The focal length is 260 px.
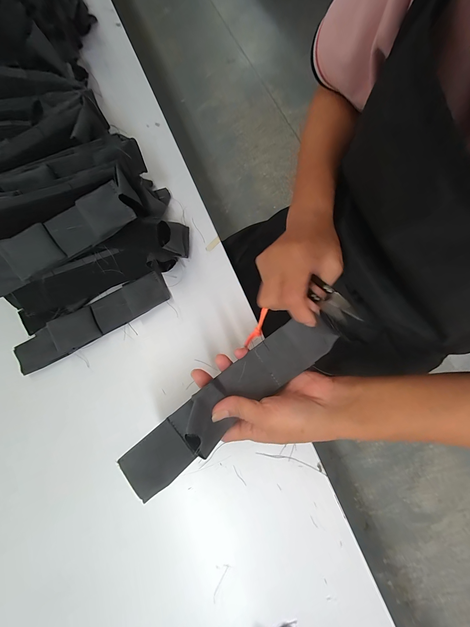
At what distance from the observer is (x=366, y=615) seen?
0.881 ft

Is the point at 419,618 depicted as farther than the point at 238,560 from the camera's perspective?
Yes

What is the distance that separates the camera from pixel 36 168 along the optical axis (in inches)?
10.94

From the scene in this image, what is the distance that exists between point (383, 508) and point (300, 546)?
99.2cm

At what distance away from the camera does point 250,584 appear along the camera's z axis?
10.85 inches

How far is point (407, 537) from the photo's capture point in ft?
3.222

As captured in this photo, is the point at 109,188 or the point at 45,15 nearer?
the point at 109,188

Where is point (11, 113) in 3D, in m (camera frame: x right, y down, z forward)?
(-0.261, -0.234, 0.300)

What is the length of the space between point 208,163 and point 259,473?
143.1 centimetres

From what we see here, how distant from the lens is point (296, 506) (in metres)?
0.297

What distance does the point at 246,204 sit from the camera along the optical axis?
4.323ft

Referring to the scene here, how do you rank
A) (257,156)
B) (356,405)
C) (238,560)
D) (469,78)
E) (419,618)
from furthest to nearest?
(257,156) → (419,618) → (238,560) → (356,405) → (469,78)

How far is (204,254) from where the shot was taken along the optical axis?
1.252 ft

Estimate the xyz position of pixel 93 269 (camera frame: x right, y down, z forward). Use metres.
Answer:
(-0.178, -0.056, 0.323)

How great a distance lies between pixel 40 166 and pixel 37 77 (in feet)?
0.426

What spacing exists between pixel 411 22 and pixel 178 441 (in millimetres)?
353

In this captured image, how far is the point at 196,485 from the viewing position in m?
0.309

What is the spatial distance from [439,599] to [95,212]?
1621 mm

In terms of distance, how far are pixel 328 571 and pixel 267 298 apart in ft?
1.022

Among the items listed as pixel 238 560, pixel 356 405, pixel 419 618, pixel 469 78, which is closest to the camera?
pixel 469 78

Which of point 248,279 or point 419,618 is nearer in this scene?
point 248,279

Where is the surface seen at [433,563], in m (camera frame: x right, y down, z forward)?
(0.757, 0.956, 0.982)

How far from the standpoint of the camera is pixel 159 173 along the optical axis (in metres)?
0.451
